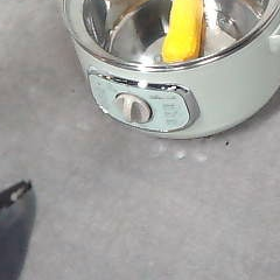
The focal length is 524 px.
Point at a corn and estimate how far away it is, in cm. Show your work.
Pixel: (183, 21)
Edge pixels: (169, 20), (203, 29)
Span in pixels = √((203 - 169)² + (29 - 20)²) = 35 px
True span ≈ 4.0 cm
Depth = focal length × true span / span in pixels = 524 × 4.0 / 35 = 59.9 cm
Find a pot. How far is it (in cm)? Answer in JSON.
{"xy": [217, 95], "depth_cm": 52.0}
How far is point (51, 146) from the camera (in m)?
0.618
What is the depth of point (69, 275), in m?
0.520
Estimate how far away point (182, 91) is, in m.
0.507
